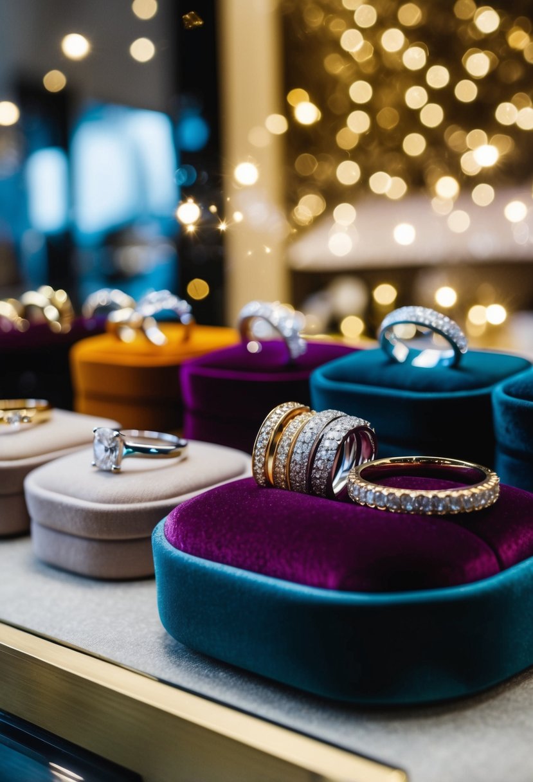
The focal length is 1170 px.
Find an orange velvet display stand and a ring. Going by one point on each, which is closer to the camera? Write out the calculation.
Orange velvet display stand: at (139, 375), depth ~ 28.0 cm
Ring: at (423, 498), depth ~ 18.4 cm
Comparison: 18.4 < 28.0
Closer to the camera: ring
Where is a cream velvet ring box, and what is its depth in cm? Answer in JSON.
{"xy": [116, 506], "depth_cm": 21.9}
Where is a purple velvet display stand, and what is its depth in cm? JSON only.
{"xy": [246, 388], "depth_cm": 25.1}
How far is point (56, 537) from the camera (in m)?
0.228
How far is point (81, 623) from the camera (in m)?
0.207
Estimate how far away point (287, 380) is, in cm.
25.1
